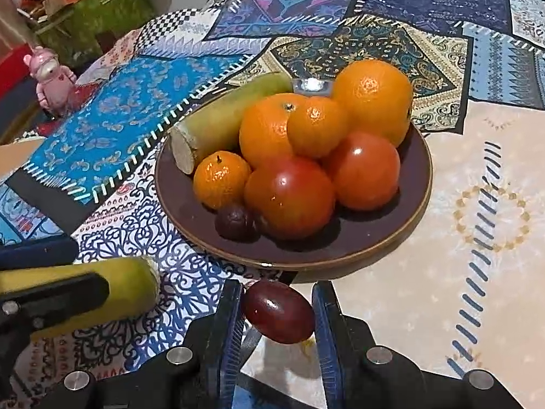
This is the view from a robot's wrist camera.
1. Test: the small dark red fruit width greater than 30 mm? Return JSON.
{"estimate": false}
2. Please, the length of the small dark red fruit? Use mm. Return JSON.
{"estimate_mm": 27}
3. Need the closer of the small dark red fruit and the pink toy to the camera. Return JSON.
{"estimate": "small dark red fruit"}
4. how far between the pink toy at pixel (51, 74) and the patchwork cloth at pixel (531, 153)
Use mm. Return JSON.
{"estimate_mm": 1064}
